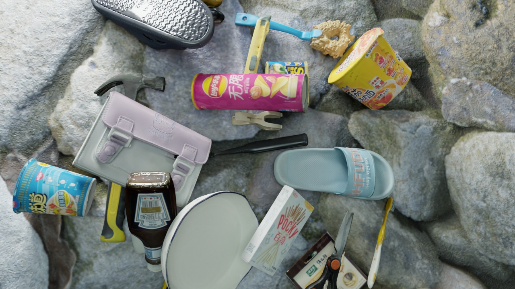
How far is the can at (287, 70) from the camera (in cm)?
74.5
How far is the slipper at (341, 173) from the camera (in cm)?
72.5
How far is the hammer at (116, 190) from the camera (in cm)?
69.8
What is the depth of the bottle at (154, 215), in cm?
62.1
